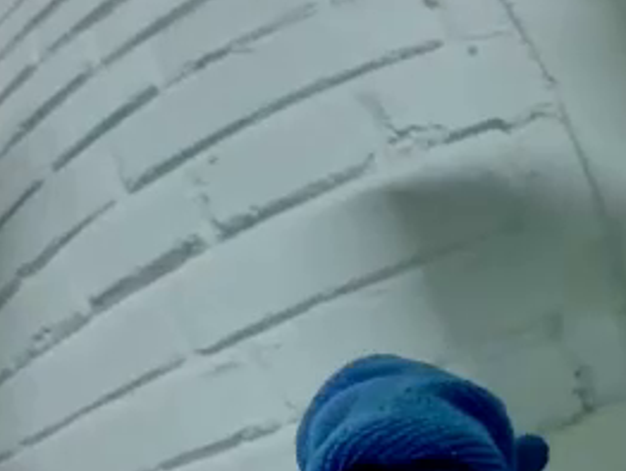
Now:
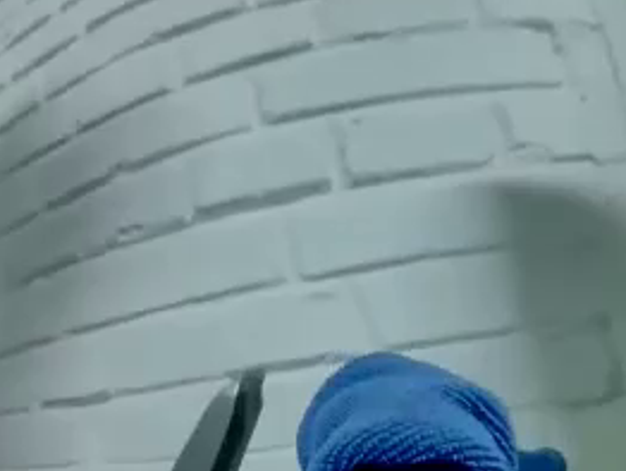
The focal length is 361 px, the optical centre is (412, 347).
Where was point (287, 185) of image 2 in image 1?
[162, 253]
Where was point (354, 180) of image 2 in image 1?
[225, 229]
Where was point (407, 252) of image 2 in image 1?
[299, 296]
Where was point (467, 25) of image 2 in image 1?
[316, 11]
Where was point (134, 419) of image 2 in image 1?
out of view
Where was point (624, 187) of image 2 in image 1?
[549, 150]
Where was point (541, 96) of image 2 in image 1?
[419, 67]
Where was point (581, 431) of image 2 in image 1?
[556, 453]
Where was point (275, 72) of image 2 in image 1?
[128, 133]
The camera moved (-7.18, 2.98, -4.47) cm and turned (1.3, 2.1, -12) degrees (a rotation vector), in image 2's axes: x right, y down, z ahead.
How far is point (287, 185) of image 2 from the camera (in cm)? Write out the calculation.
Match in image 1: (162, 253)
Lens distortion: too large to triangulate
Estimated depth: about 26.7 cm
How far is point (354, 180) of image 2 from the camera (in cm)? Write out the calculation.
Match in image 1: (225, 229)
Lens distortion: too large to triangulate
Estimated depth: about 26.8 cm
